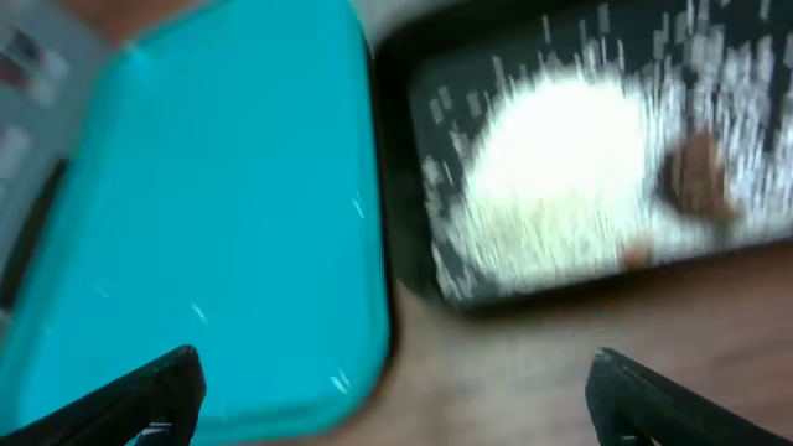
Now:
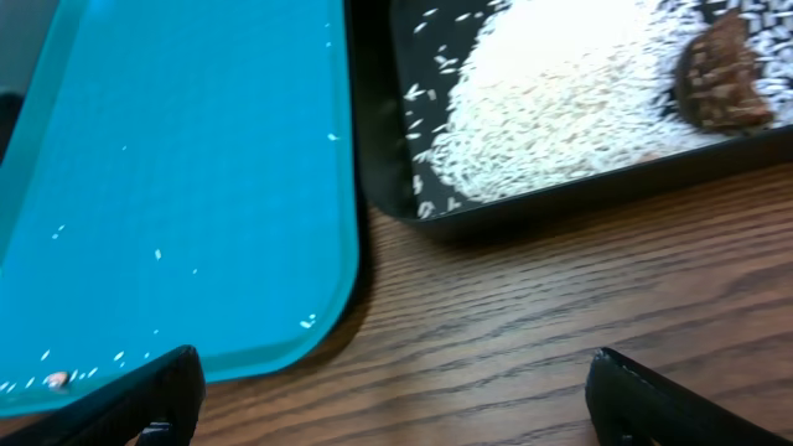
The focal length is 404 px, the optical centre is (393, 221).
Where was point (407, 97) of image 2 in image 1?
[428, 179]
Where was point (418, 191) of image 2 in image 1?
[437, 261]
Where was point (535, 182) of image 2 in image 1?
[543, 264]
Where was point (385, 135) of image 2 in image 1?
[409, 211]
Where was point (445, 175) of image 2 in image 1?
[463, 251]
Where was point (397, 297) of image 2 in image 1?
[423, 362]
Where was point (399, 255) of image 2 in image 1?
[423, 323]
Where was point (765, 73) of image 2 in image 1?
[732, 174]
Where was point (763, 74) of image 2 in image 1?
[731, 175]
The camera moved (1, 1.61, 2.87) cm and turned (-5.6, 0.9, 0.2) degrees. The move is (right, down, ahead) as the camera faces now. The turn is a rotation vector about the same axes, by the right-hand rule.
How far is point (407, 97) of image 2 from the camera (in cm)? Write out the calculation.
Match in image 1: (428, 179)
Lens distortion: small
Without the rotation = (428, 179) rotated by (5.6, -0.9, -0.2) degrees = (422, 139)
Parallax in y = 139 - 97 = 42 px
Pixels from centre = 139 - 221 = -82 px
Depth = (focal length * move down - pixels from centre * move ahead) / parallax = (404 * 1.61 - (-82) * 2.87) / 42 = (650.44 - (-235.34)) / 42 = 885.78 / 42 = 21.1 cm
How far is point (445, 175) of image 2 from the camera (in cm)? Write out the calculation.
Match in image 1: (463, 251)
Lens distortion: small
Without the rotation = (463, 251) rotated by (5.6, -0.9, -0.2) degrees = (456, 211)
Parallax in y = 211 - 175 = 36 px
Pixels from centre = 211 - 221 = -10 px
Depth = (focal length * move down - pixels from centre * move ahead) / parallax = (404 * 1.61 - (-10) * 2.87) / 36 = (650.44 - (-28.7)) / 36 = 679.14 / 36 = 18.9 cm
